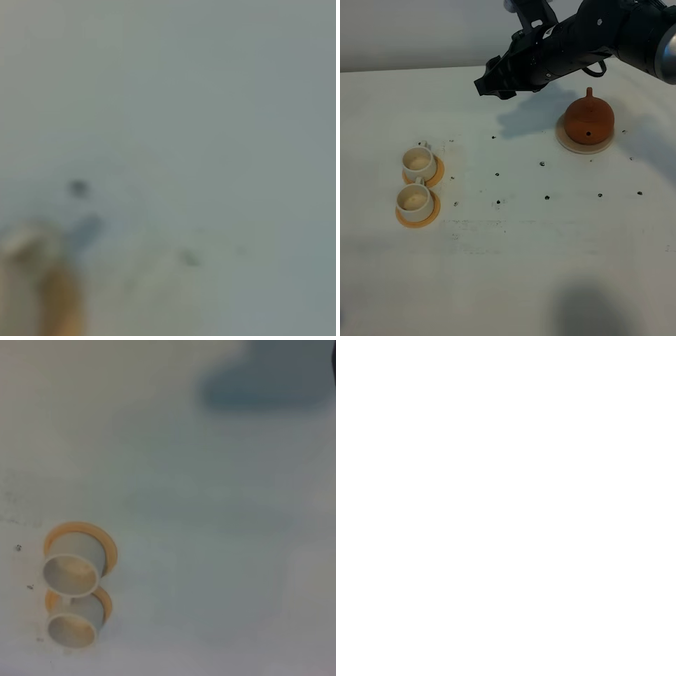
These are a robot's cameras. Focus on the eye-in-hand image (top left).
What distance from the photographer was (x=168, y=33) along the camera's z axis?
0.340 meters

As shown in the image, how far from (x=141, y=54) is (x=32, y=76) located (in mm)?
46

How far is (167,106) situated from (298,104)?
5.0 cm

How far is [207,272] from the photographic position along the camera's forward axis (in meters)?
0.299

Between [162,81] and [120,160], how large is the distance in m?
0.035

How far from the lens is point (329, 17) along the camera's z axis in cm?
32.3

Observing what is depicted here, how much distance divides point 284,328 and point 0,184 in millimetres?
123

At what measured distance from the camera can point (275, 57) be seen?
0.323m

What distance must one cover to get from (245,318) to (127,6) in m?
0.137

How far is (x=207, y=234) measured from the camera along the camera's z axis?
0.304m

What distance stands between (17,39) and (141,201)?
3.66 inches

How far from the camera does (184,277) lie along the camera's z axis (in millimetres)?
300

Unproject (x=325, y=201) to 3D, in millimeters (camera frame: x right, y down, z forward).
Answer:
(54, 11, 296)

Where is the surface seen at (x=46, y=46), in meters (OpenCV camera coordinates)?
(-0.049, -0.049, 0.353)

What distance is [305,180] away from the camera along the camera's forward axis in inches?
11.86

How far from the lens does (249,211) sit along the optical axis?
0.993 feet

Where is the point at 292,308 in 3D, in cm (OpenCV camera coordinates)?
(4.1, 4.7, 28.6)

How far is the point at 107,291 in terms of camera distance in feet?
1.005
